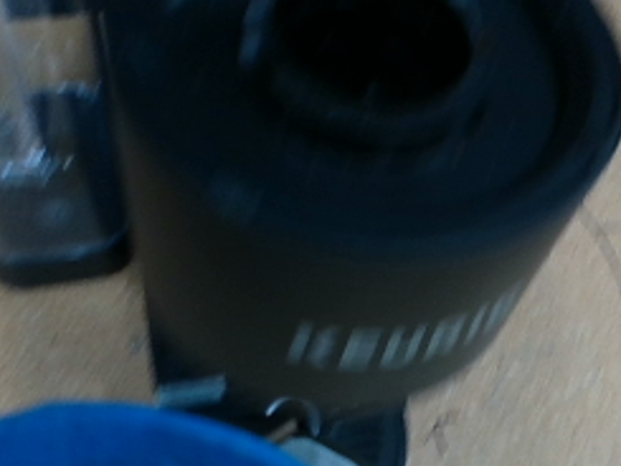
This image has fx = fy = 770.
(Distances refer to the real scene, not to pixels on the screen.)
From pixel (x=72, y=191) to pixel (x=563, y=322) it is twenty-nine centimetres.
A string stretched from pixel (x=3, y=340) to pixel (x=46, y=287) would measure four centimetres.
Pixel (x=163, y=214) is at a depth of seventeen centimetres.
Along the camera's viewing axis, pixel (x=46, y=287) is forty-four centimetres out.
